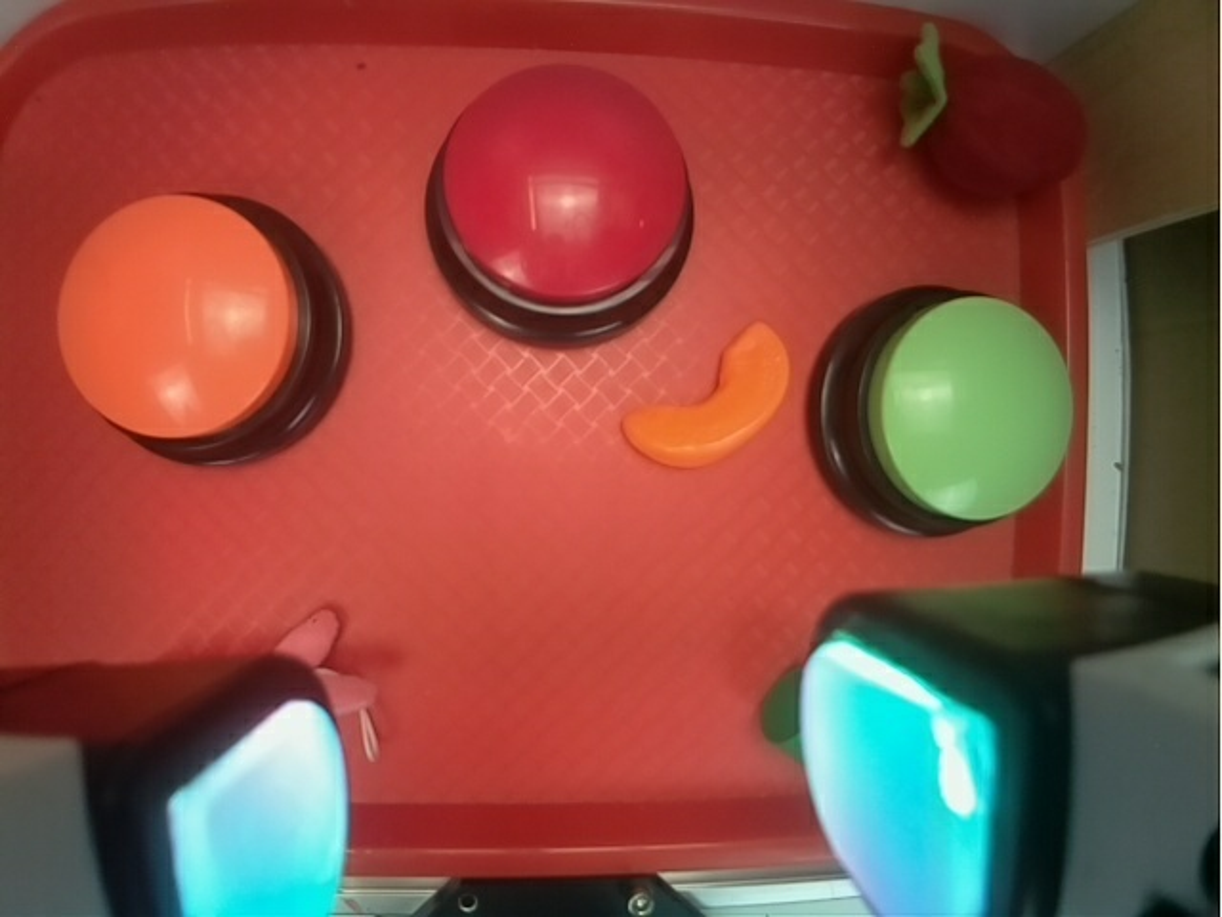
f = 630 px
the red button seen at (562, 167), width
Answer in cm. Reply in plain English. The physical width of the red button seen at (562, 167) comes out to 7.0 centimeters.
